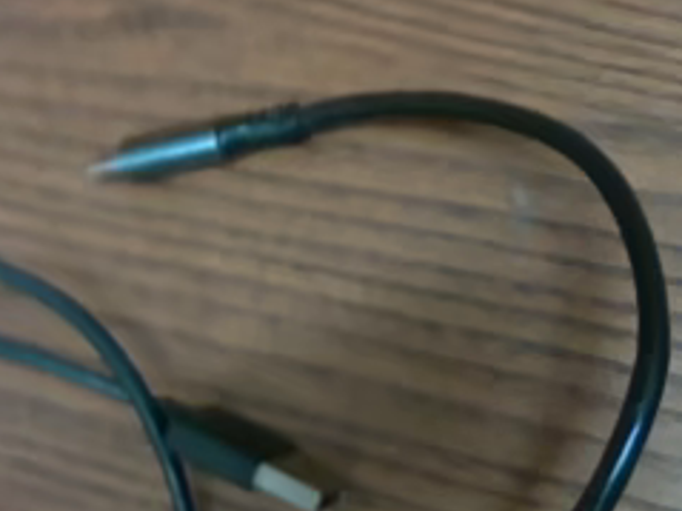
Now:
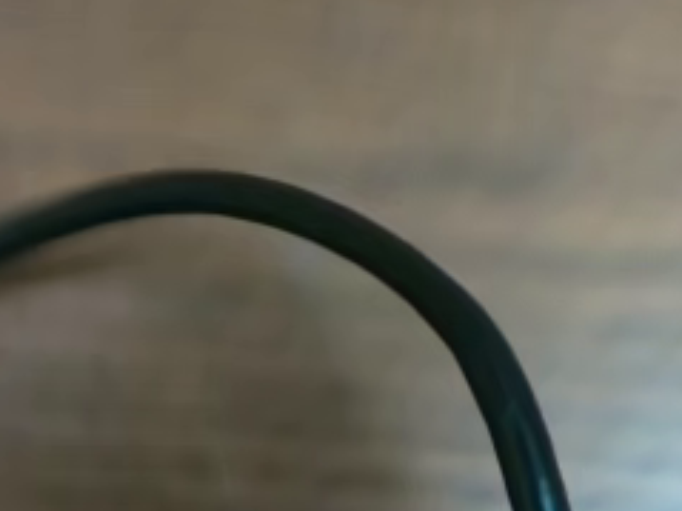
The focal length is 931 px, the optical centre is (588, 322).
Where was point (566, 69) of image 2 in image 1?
out of view
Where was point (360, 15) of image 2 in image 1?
[574, 4]
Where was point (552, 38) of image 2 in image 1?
out of view
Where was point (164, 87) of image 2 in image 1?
[432, 58]
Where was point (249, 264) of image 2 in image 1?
[480, 190]
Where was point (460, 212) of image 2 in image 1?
[632, 160]
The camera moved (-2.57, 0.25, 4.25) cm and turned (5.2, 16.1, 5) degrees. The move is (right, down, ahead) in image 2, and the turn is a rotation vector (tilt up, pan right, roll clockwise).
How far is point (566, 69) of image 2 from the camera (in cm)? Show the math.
Match in image 1: out of view, so can't triangulate
Depth ≈ 14.9 cm
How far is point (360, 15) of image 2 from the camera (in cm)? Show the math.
Match in image 1: (574, 4)
Lens distortion: small
Without the rotation = (574, 4) rotated by (-5.2, -16.1, -5) degrees = (283, 97)
Disparity in y = 97 - 15 = 82 px
Pixels from centre = 97 - 322 = -225 px
Depth = (focal length · move down - pixels from centre · move ahead) / disparity = (931 · 0.25 - (-225) · 4.25) / 82 = (232.75 - (-956.25)) / 82 = 1189 / 82 = 14.5 cm
